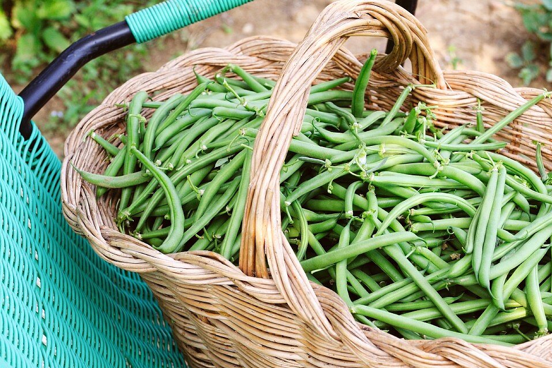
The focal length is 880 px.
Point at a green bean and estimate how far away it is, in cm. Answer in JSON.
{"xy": [419, 326], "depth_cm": 70.8}
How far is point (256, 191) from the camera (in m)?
0.65
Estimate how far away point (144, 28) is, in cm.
88.5
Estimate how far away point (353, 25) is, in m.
0.71
